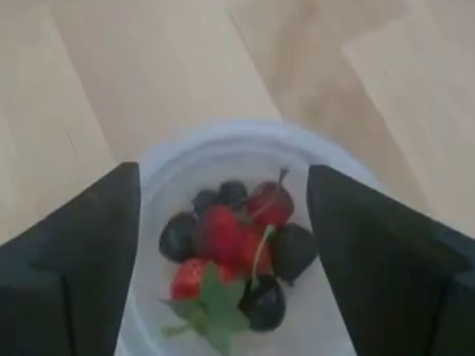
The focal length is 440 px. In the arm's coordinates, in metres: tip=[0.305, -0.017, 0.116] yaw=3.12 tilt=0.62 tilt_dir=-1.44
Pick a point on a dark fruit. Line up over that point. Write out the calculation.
Dark fruit: at (263, 301)
Spot straight below the gripper: (233, 208)
Offset right in the picture ≈ 0.013 m
Offset up in the picture ≈ -0.041 m
Picture right, in the arm's axes = (cos(yaw), sin(yaw)) = (cos(3.12), sin(3.12)) = (-1.000, 0.022)
Picture up, in the arm's axes = (-sin(yaw), cos(yaw)) = (-0.022, -1.000)
Move = offset right × picture right + offset up × picture up = 0.013 × (-1.000, 0.022) + (-0.041) × (-0.022, -1.000) = (-0.012, 0.041) m
New position = tip + move = (0.305, -0.017) + (-0.012, 0.041) = (0.293, 0.024) m
Distance to move = √((-0.012)² + 0.041²) = 0.043 m
Lined up already (within 0.02 m)? 0.043 ≥ 0.02, so no
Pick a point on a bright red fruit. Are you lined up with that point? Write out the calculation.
Bright red fruit: at (218, 237)
Spot straight below the gripper: (233, 208)
Offset right in the picture ≈ -0.007 m
Offset up in the picture ≈ -0.013 m
Picture right, in the arm's axes = (cos(yaw), sin(yaw)) = (cos(3.12), sin(3.12)) = (-1.000, 0.022)
Picture up, in the arm's axes = (-sin(yaw), cos(yaw)) = (-0.022, -1.000)
Move = offset right × picture right + offset up × picture up = -0.007 × (-1.000, 0.022) + (-0.013) × (-0.022, -1.000) = (0.007, 0.013) m
New position = tip + move = (0.305, -0.017) + (0.007, 0.013) = (0.312, -0.004) m
Distance to move = √(0.007² + 0.013²) = 0.015 m
Lined up (within 0.02 m)? 0.015 < 0.02, so yes
